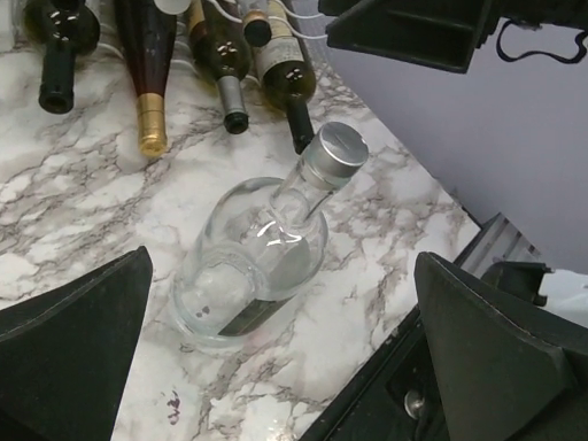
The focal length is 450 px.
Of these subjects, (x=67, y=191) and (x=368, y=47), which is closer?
(x=368, y=47)

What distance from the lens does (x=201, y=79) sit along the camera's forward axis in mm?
592

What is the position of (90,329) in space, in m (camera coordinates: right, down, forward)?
(-0.049, 0.026, 0.109)

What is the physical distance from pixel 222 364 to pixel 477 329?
0.34 meters

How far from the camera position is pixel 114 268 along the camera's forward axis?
12.7cm

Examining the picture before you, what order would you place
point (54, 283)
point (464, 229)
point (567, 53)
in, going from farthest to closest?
point (464, 229) → point (567, 53) → point (54, 283)

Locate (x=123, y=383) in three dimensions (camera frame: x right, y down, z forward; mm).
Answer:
(-49, 46, 130)

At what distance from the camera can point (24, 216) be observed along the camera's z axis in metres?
0.40

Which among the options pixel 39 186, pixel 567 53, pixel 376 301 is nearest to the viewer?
pixel 39 186

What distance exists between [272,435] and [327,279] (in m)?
0.18

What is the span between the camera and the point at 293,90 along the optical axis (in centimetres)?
57.6

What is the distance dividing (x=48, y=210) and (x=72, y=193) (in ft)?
0.09

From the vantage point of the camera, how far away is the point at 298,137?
544 mm

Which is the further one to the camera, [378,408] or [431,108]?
[431,108]

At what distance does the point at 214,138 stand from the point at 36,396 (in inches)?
18.93

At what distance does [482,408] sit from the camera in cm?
9.6

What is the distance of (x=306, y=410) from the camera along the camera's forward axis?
418 mm

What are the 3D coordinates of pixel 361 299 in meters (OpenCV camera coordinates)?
(0.077, 0.090, 0.517)

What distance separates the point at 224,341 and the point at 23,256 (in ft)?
0.60

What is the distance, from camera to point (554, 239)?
69.7 centimetres

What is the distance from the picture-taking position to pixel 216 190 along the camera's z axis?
507mm

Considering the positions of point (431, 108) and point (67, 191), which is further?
point (431, 108)

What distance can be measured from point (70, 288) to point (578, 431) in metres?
0.11
